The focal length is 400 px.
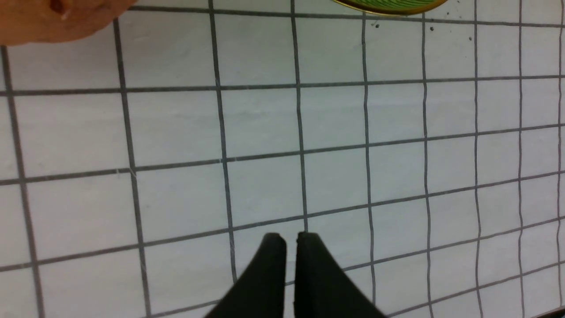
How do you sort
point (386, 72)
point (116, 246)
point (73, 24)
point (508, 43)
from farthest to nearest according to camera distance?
point (508, 43) > point (386, 72) > point (116, 246) > point (73, 24)

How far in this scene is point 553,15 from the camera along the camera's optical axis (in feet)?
1.065

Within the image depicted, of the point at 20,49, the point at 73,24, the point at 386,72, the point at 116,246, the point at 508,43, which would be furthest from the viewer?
the point at 508,43

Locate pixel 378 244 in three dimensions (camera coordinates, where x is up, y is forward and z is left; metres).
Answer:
(-0.055, 0.275, -0.065)

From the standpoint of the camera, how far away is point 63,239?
0.643 feet

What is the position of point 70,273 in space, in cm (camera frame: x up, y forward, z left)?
(-5.4, 19.9, 10.6)

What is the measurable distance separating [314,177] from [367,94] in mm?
65

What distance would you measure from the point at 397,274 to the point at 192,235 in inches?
5.92

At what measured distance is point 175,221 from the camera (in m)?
0.217

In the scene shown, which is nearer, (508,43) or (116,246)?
(116,246)

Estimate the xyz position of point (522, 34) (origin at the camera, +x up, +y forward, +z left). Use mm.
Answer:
(101, 312, -186)

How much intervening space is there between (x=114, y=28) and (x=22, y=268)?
0.404ft

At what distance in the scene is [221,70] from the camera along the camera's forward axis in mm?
218

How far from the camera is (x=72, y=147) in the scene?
0.634ft

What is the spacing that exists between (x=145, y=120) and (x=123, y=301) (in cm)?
9.6

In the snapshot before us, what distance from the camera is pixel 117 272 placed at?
208mm

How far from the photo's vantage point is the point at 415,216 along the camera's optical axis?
0.936 ft

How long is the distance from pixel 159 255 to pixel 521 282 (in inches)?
11.84

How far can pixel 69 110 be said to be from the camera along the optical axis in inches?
7.53

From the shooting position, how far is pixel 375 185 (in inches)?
10.57

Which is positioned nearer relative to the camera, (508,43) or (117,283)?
(117,283)

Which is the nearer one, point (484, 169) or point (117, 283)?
point (117, 283)

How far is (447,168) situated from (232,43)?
0.588 feet
